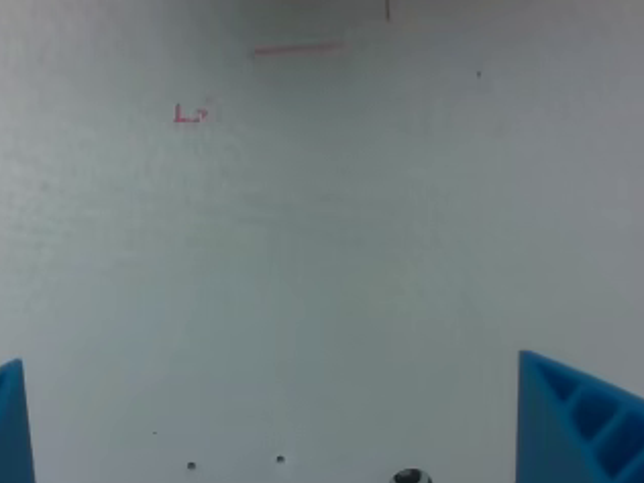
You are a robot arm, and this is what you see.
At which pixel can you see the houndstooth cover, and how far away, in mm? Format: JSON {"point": null, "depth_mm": null}
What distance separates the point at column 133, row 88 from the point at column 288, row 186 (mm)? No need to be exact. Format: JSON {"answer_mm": 79}
